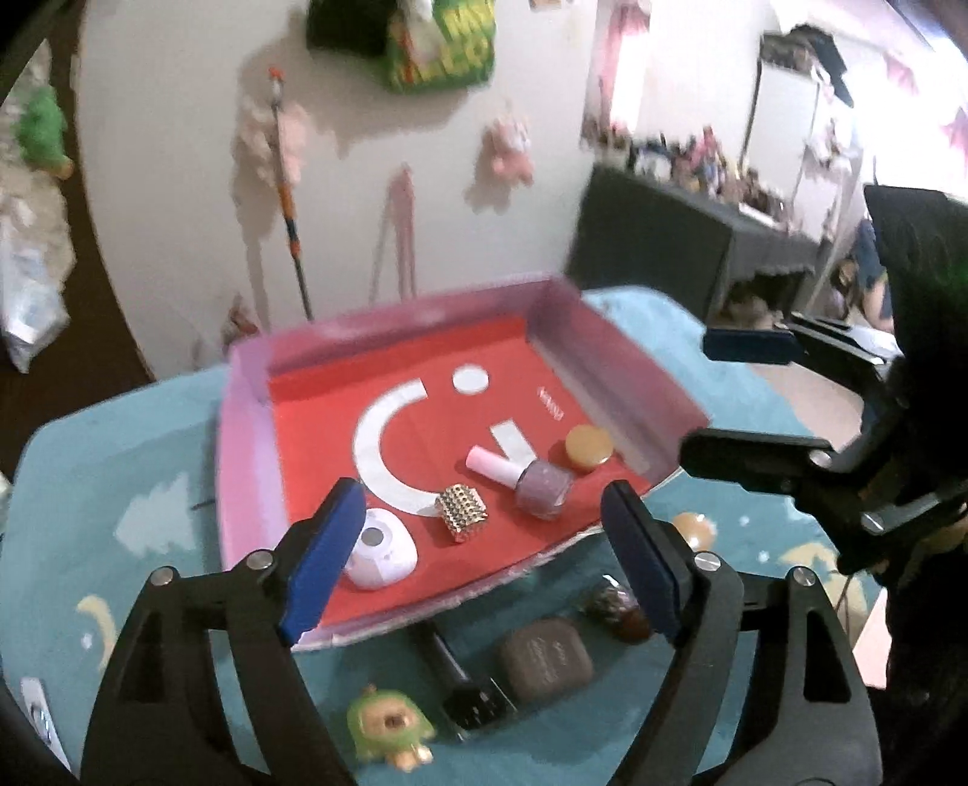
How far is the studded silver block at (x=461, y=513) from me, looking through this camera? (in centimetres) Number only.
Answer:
22.2
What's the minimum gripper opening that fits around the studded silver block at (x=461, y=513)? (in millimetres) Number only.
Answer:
28
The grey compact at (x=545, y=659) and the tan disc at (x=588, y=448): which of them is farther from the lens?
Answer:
tan disc
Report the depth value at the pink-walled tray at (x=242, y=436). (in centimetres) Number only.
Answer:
23.0
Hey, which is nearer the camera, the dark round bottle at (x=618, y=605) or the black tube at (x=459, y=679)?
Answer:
black tube
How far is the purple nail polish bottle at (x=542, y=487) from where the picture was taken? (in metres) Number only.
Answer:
0.245
